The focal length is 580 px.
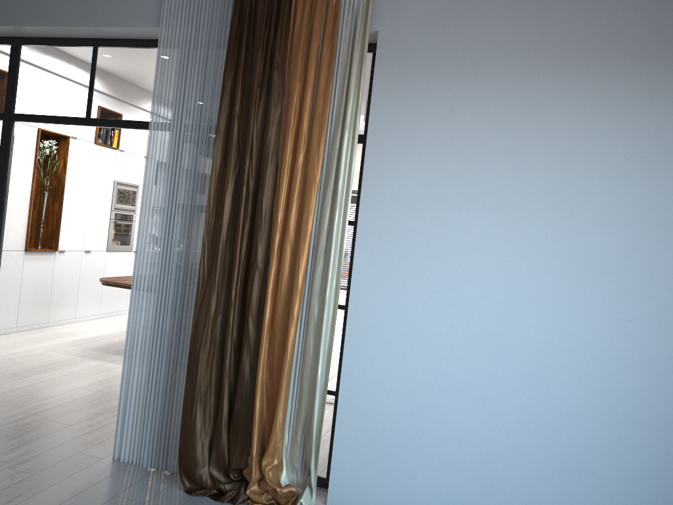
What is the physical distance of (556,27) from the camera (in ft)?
9.96

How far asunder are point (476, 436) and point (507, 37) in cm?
213

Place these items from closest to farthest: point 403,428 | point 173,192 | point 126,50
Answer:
point 403,428, point 173,192, point 126,50

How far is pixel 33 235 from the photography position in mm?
7294

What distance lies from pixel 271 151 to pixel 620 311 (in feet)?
6.68

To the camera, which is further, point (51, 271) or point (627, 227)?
point (51, 271)

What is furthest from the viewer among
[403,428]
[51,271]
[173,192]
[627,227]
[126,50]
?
[51,271]

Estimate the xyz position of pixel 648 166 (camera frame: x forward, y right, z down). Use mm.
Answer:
(2905, 1555, -355)

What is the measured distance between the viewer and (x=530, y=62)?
3067mm

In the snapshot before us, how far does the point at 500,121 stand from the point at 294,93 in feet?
3.75

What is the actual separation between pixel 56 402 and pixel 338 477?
8.29 ft

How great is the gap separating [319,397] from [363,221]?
39.3 inches

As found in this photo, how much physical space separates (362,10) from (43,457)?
3.24 metres

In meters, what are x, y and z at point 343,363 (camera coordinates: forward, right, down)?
(3.29, 0.04, 0.71)

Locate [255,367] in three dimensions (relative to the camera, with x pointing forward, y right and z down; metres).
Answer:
(3.32, -0.46, 0.74)

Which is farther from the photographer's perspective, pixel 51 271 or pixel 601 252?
pixel 51 271

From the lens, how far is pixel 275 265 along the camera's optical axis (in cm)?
333

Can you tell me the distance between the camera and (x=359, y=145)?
3528mm

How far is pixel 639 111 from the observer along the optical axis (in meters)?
2.92

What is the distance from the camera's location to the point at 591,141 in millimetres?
2978

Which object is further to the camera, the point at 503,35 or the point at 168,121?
the point at 168,121

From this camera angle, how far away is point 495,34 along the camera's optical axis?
3117 mm

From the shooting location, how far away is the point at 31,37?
418 centimetres
